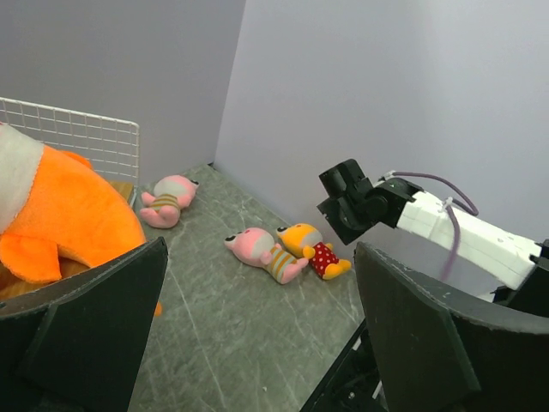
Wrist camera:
> Based on this photo, what's the distance between the point at 105,27 and the point at 307,206? Report lengths in centimeters.
67 centimetres.
> Looking at this photo, what's the depth of the point at 230,243? Report lengths in centimeters.
83 centimetres.
> what is distance of the point at 105,27 to the camera
Report lengths in centimeters.
65 centimetres.
> Give the range difference of the point at 307,206 relative to the point at 62,324. Report lengths in centimeters.
94 centimetres.
> Give me the range from the camera to the point at 158,333. Report lengths in centimeters.
66 centimetres.
